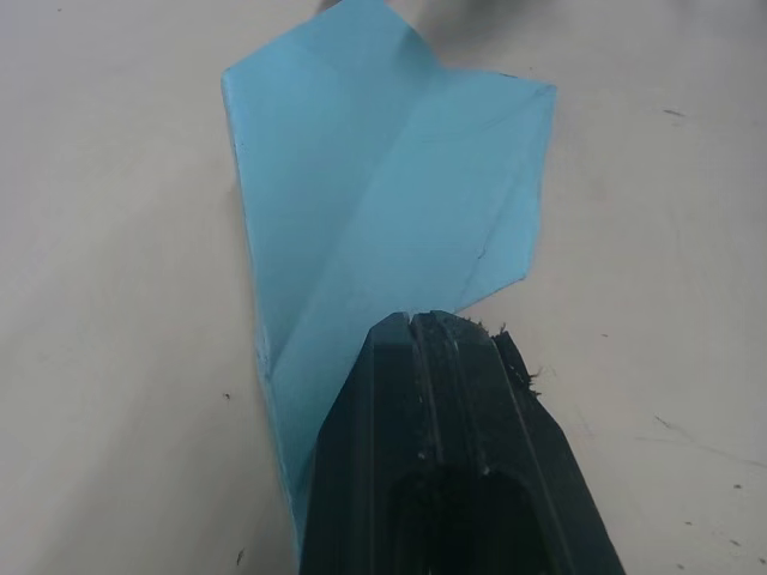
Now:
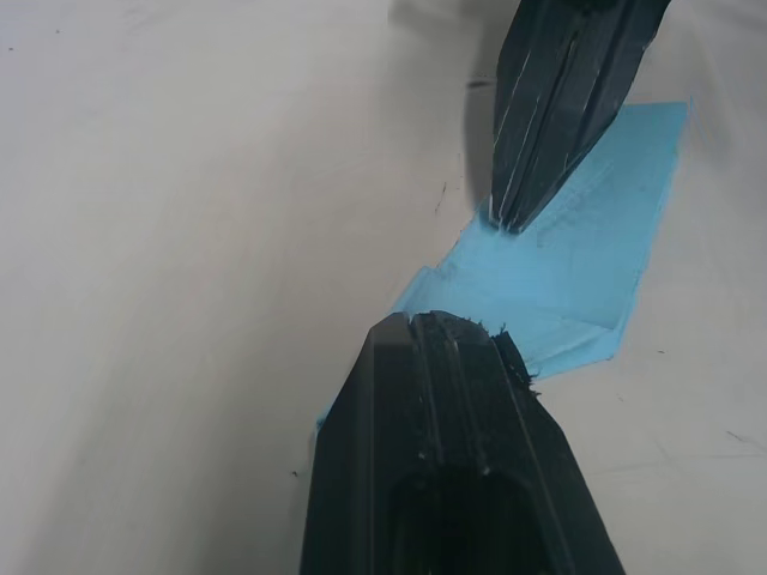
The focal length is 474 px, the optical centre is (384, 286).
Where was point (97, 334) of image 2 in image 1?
[76, 237]
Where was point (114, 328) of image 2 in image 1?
[91, 233]
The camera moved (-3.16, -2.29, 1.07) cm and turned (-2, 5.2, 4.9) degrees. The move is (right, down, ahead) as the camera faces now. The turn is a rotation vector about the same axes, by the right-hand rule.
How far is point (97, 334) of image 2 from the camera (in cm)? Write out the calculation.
Same point in image 1: (76, 237)
Lens distortion: small
Corrected for the turn = (76, 237) rotated by (2, -5.2, -4.9) degrees = (5, 247)
Parallax in x = 5 − 97 = -92 px
Pixels from centre = 5 − 384 = -379 px
Depth = (focal length × move right − pixels from centre × move ahead) / parallax = (474 × (-3.16) − (-379) × 1.07) / (-92) = (-1497.84 − (-405.53)) / (-92) = -1092.31 / (-92) = 11.9 cm
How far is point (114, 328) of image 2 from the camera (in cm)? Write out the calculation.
Same point in image 1: (91, 233)
Lens distortion: small
Corrected for the turn = (91, 233) rotated by (2, -5.2, -4.9) degrees = (22, 241)
Parallax in x = 22 − 114 = -92 px
Pixels from centre = 22 − 384 = -362 px
Depth = (focal length × move right − pixels from centre × move ahead) / parallax = (474 × (-3.16) − (-362) × 1.07) / (-92) = (-1497.84 − (-387.34)) / (-92) = -1110.5 / (-92) = 12.1 cm
